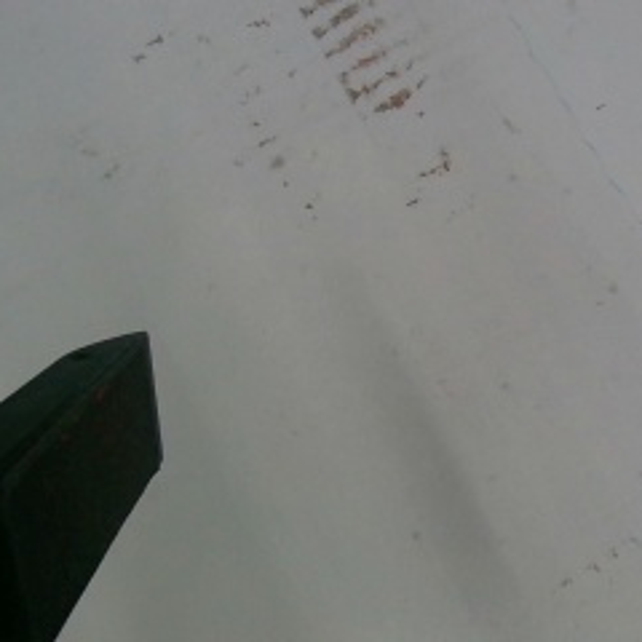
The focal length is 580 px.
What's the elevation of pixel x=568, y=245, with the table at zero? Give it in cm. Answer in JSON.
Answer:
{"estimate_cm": 0.0}
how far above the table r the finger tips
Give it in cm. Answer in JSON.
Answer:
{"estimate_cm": 10.8}
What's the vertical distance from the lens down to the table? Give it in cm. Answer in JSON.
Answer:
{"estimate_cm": 22.0}
